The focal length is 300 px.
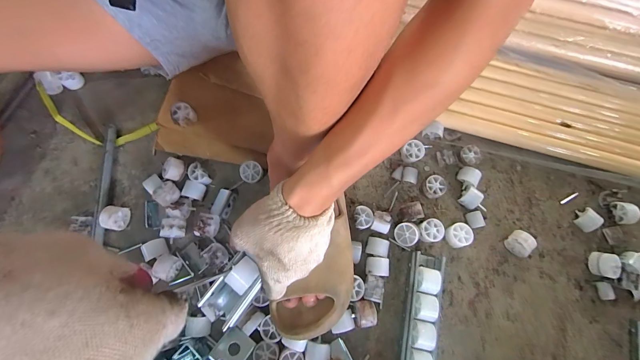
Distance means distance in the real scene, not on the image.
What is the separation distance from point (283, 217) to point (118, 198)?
35.7cm

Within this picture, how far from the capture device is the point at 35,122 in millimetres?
508

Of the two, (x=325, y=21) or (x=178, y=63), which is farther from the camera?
(x=178, y=63)

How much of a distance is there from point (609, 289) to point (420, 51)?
1.639 feet

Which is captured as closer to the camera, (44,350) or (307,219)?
(44,350)

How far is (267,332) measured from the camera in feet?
1.351

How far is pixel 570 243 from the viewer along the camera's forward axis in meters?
0.469

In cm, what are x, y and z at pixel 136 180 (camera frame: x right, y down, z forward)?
(-30.4, 0.0, 48.9)

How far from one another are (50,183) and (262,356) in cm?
43.3

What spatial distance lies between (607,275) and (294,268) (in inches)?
18.56

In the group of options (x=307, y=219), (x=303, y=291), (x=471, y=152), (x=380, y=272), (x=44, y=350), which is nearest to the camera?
(x=44, y=350)

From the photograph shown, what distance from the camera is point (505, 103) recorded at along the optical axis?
53.1cm

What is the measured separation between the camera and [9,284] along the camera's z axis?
103mm

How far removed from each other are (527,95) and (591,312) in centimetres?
36.3

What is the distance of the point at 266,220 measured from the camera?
0.276 meters

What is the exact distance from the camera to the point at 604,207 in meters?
0.481

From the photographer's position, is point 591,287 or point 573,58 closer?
point 591,287

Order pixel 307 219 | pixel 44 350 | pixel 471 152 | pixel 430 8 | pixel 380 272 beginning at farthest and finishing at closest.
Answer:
pixel 471 152 → pixel 380 272 → pixel 307 219 → pixel 430 8 → pixel 44 350

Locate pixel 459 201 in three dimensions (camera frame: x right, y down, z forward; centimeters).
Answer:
(22.7, 3.4, 48.1)

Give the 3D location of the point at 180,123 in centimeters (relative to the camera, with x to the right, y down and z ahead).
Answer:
(-22.6, -9.1, 47.8)

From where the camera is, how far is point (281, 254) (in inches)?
11.32

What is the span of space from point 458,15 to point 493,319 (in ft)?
1.402

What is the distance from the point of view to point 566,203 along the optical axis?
1.608 ft
